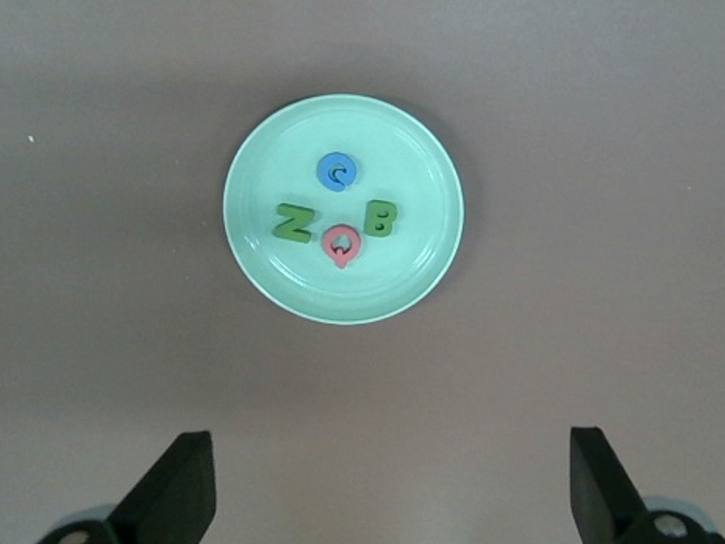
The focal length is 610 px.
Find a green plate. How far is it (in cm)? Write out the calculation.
Location: (342, 194)
Edge pixels: (260, 125), (428, 293)
Apparent size = sqrt((428 - 260)^2 + (293 - 125)^2) = 238 px
Real size ≈ 19.7 cm
Distance = focal length * real size / apparent size = 610 * 19.7 / 238 = 50.5 cm
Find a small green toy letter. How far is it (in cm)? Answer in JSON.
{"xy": [300, 216], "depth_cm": 51.5}
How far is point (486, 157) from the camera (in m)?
0.52
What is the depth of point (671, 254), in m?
0.55
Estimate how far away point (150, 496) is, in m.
0.12
